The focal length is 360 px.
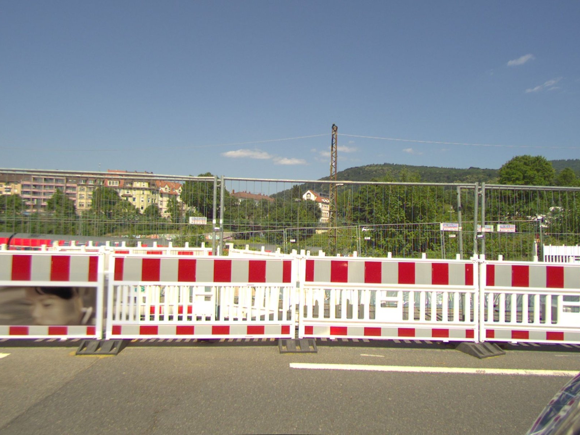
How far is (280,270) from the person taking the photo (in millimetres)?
18743

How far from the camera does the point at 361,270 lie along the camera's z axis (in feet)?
51.1

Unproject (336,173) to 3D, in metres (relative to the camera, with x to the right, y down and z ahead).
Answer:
(4.03, -3.73, 31.46)

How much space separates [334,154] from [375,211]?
34.8 feet

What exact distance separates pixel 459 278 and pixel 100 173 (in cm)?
7433

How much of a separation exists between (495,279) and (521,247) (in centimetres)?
621

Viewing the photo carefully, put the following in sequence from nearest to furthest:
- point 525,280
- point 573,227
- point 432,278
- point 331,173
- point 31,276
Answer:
point 31,276, point 525,280, point 432,278, point 573,227, point 331,173

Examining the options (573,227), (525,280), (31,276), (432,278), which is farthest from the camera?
(573,227)

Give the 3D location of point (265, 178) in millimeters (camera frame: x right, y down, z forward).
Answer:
(-316, -496, 4701)

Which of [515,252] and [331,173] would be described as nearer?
[515,252]

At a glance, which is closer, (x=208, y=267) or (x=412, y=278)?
(x=412, y=278)

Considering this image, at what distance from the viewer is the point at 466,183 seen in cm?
474

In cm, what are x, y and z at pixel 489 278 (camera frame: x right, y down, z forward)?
(728, 214, 1333)

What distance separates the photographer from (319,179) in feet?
15.4

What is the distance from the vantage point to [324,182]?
4.78m

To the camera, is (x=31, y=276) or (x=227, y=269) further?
(x=227, y=269)

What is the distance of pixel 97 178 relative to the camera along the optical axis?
7149cm

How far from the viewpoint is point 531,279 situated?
40.7 ft

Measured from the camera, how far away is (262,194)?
476 cm

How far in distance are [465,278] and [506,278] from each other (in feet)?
4.40

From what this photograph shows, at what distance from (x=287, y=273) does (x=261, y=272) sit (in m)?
2.44

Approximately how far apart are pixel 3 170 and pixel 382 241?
19275mm

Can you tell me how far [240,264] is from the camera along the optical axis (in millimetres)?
22726
